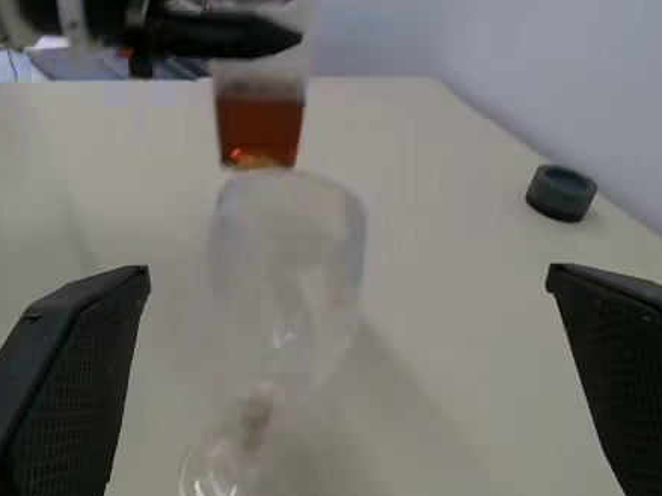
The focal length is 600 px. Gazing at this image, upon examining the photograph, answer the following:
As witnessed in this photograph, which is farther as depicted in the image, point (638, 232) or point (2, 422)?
point (638, 232)

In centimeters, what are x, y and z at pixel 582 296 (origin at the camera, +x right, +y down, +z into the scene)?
(3.9, 0.8, 9.7)

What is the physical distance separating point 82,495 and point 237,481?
27.8 centimetres

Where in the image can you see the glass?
(272, 320)

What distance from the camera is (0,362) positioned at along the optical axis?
65 mm

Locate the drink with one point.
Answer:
(260,125)

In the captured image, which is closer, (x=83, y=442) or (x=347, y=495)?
(x=83, y=442)

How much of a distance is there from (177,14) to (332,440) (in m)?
0.26

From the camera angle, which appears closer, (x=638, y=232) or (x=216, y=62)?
(x=216, y=62)

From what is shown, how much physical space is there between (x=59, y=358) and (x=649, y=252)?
25.72 inches

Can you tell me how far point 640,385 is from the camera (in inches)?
3.23

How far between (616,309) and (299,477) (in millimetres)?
287

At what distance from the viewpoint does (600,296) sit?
92mm

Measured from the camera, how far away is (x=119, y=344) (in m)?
0.09

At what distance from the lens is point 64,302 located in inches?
2.99

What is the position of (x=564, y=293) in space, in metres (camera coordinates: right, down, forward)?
(0.039, 0.008, 0.103)

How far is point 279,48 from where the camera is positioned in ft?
1.04

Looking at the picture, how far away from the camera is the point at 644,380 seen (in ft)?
0.27

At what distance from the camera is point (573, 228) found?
630 millimetres
